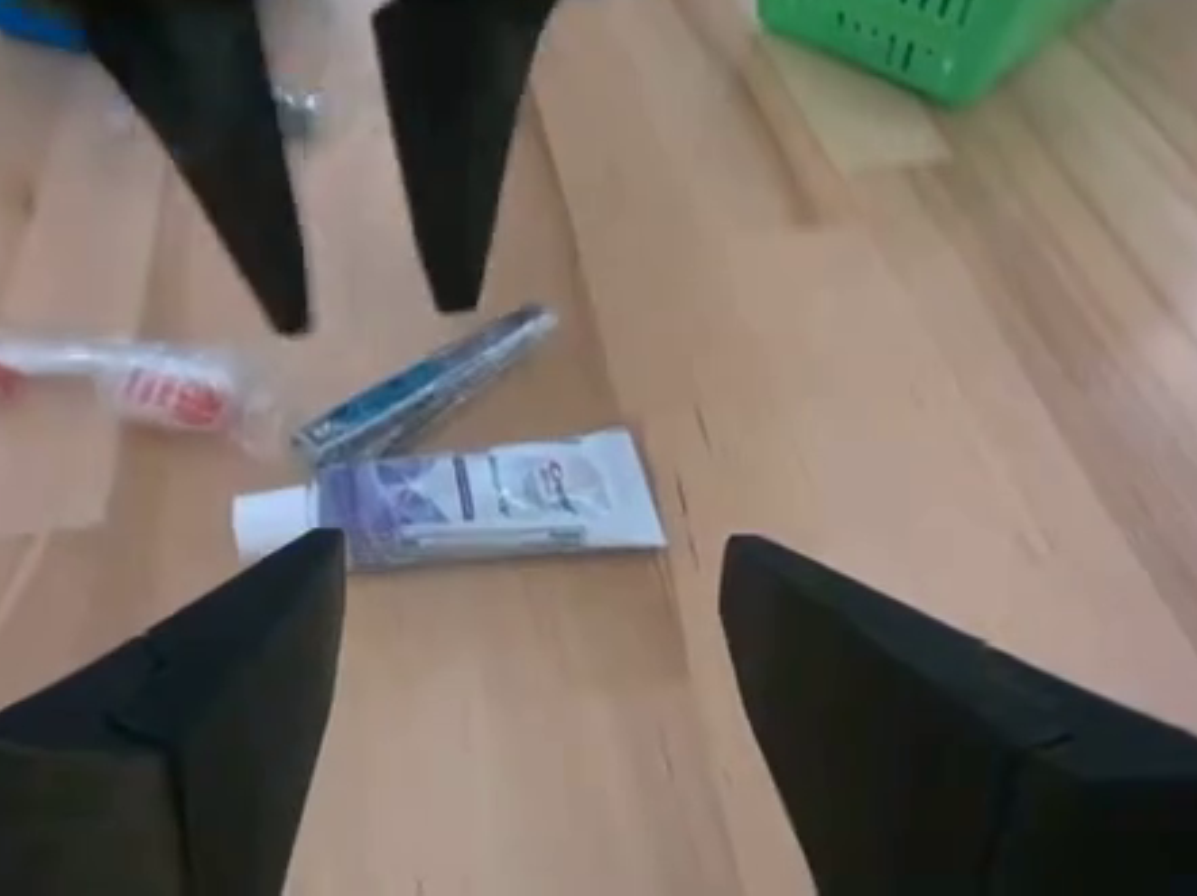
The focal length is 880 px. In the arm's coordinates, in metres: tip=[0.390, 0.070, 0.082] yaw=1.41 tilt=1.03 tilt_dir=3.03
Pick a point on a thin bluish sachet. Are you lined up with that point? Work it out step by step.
Thin bluish sachet: pixel (423, 383)
Spot straight below the gripper: (554, 783)
Gap right in the image: about -0.030 m
Gap up in the image: about 0.103 m
Image right, in the arm's axes = (cos(yaw), sin(yaw)) = (cos(1.41), sin(1.41)) = (0.160, 0.987)
Image up, in the arm's axes = (-sin(yaw), cos(yaw)) = (-0.987, 0.160)
Move = gap right * image right + gap up * image up = -0.030 * (0.160, 0.987) + 0.103 * (-0.987, 0.160) = (-0.106, -0.013) m
Target = tip + move = (0.390, 0.070) + (-0.106, -0.013) = (0.284, 0.057) m
Length of the move = sqrt((-0.106)^2 + (-0.013)^2) = 0.107 m
Lined up (within 0.02 m)? 0.107 >= 0.02, so no
